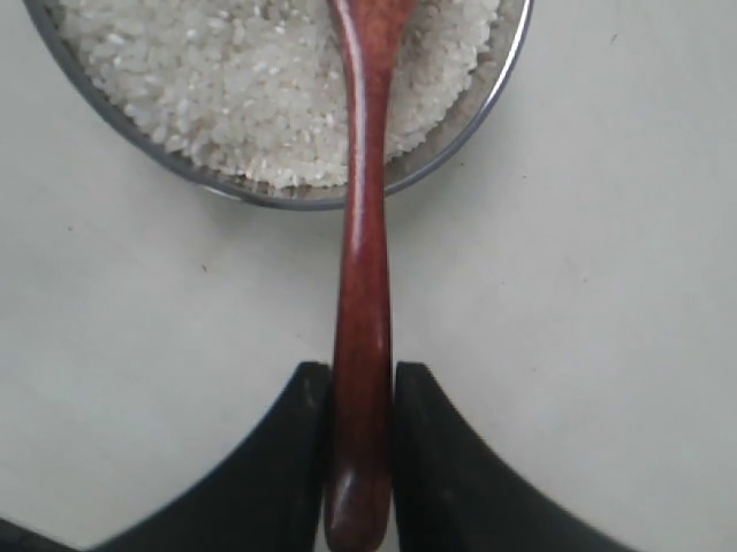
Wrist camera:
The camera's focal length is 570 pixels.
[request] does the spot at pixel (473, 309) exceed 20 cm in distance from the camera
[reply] yes
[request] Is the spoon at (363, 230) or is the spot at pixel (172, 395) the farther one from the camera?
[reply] the spot at pixel (172, 395)
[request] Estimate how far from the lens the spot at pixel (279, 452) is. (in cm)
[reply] approx. 8.1 cm
